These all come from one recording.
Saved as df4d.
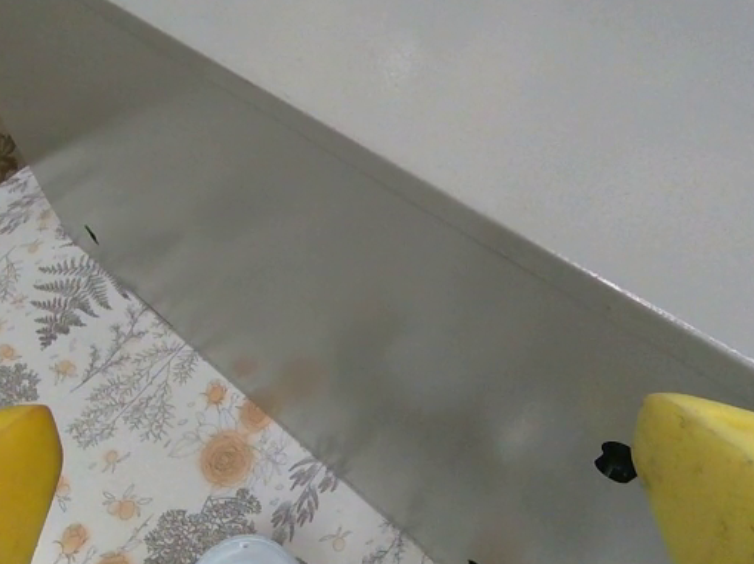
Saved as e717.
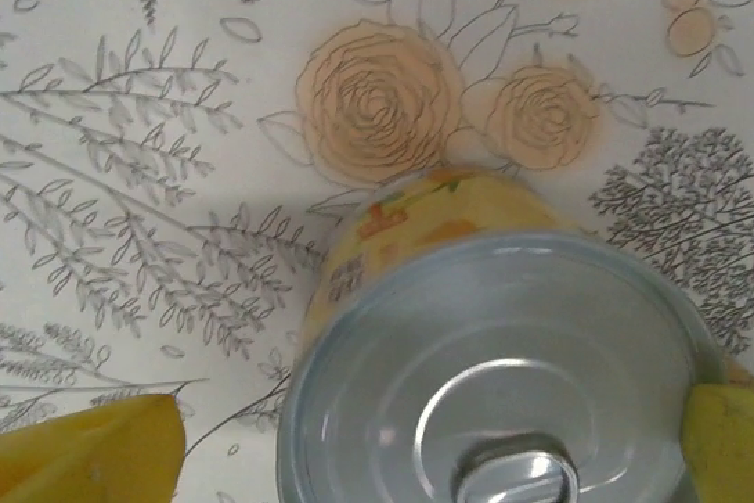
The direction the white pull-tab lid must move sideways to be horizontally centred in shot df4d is right.
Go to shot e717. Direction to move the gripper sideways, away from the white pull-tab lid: left.
